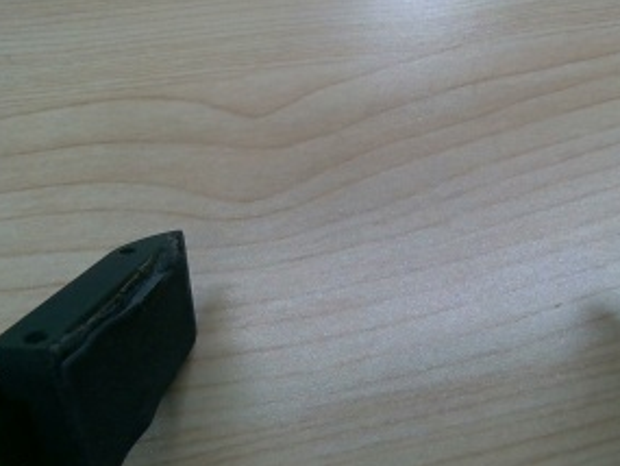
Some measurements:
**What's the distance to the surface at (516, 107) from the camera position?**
That's 0.116 m.

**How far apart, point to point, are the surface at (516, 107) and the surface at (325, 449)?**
They're about 0.093 m apart.

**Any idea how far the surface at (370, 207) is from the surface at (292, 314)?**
approx 0.030 m

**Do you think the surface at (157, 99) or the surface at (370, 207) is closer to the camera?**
The surface at (370, 207), I think.

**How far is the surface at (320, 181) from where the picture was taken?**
0.113 m or so.

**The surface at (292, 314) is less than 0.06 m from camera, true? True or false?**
False.

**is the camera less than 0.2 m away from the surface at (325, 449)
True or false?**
True.

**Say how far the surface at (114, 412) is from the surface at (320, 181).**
I get 0.065 m.

